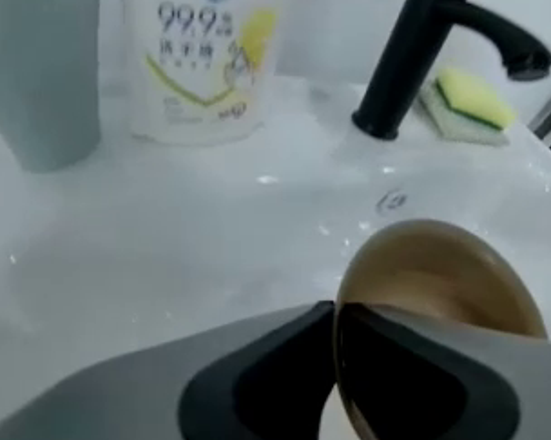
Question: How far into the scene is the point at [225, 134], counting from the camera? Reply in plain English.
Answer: Depth: 5.8 inches.

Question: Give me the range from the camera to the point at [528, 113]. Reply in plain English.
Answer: The depth is 13.7 inches.

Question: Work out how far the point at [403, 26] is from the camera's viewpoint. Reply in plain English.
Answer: It's roughly 5.4 inches from the lens.

